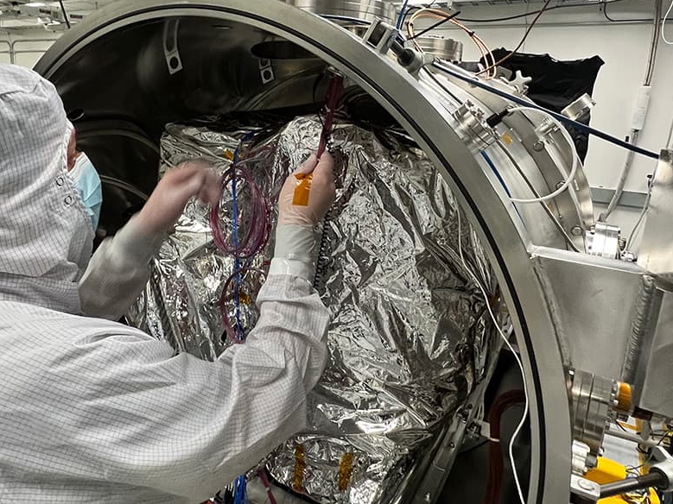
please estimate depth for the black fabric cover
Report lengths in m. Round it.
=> 2.68
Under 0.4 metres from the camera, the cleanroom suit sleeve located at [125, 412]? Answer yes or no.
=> no
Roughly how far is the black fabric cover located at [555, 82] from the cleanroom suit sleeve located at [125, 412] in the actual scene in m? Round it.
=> 2.48
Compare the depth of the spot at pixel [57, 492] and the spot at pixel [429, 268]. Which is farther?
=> spot at pixel [429, 268]
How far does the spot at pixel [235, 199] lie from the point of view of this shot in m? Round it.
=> 1.13
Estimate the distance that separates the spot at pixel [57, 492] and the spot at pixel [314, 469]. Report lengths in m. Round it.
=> 0.49
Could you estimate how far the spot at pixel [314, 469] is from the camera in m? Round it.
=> 1.17
